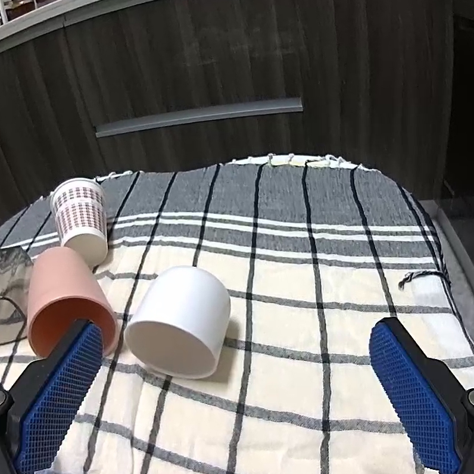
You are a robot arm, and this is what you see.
Please work out how wide the white cup is.
2.5 inches
Checking: how far is the checked cloth located at column 290, row 438 from the white cup located at column 183, row 319?
4.2 inches
Please tell me the depth of the checked cloth as seen from the camera.
8.1 inches
